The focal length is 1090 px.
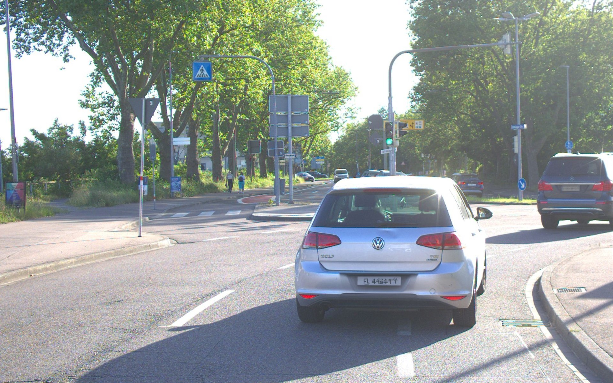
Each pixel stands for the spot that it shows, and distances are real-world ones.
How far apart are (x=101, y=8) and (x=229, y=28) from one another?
16362 millimetres

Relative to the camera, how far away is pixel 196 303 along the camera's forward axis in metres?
12.5

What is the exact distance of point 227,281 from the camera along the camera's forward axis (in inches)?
591

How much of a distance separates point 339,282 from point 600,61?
68877mm

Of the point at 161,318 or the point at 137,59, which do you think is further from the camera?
the point at 137,59

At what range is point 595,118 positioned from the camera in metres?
79.1

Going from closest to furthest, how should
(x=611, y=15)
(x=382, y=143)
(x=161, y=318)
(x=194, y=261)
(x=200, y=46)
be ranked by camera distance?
1. (x=161, y=318)
2. (x=194, y=261)
3. (x=382, y=143)
4. (x=200, y=46)
5. (x=611, y=15)

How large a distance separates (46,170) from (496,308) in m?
55.0

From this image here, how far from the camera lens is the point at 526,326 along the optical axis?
10.9 meters

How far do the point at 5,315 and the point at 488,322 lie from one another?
525 cm

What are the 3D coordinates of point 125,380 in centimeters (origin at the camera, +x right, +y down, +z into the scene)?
(-131, 141, 803)

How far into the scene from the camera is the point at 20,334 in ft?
34.5

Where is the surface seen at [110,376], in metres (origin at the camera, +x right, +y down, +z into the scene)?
(-1.44, 1.40, 8.16)

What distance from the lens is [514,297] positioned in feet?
42.8

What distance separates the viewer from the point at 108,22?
5316 centimetres

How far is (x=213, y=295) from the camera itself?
13318mm

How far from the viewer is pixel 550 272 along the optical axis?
1599cm

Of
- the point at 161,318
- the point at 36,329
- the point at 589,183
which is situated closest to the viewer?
the point at 36,329

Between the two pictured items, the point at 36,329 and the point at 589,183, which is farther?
the point at 589,183

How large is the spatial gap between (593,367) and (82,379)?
3.95 m

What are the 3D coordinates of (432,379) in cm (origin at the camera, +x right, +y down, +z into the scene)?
(94, 141, 809)

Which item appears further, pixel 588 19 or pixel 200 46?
pixel 588 19

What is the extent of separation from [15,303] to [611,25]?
2669 inches
